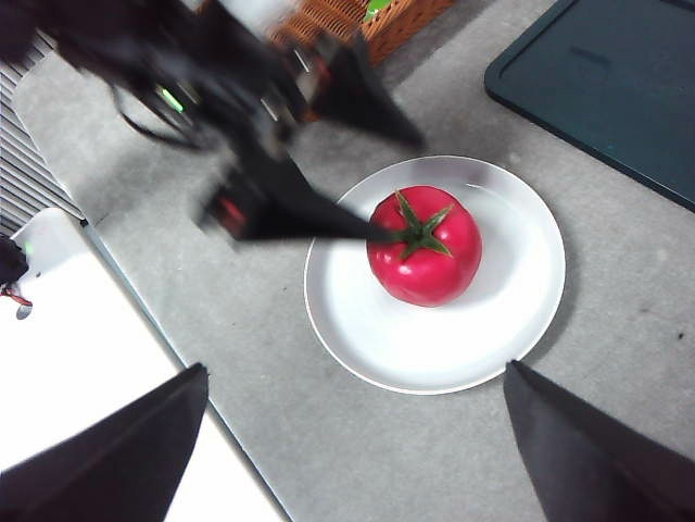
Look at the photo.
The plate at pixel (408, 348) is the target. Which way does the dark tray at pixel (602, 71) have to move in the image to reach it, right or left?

Left

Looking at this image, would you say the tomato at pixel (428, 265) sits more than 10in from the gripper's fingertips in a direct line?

No

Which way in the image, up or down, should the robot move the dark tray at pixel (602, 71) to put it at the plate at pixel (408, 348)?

Down

